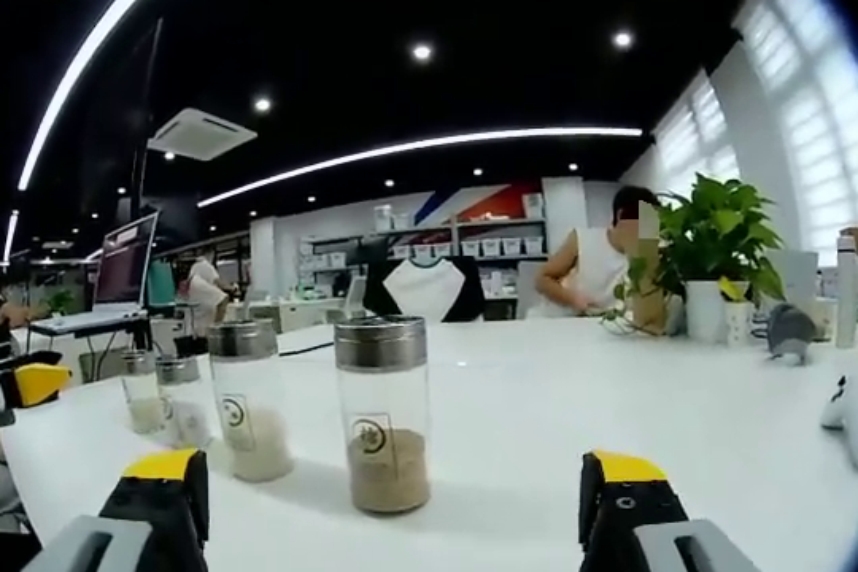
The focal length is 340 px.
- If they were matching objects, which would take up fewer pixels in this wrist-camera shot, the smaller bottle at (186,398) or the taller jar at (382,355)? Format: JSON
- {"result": "the smaller bottle"}
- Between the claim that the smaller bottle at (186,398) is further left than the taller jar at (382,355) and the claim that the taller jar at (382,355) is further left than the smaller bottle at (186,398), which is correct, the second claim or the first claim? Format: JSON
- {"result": "the first claim"}
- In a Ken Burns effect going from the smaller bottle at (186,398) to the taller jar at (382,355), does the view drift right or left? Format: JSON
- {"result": "right"}
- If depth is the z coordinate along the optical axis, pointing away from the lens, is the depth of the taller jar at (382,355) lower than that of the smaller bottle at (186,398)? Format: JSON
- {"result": "yes"}
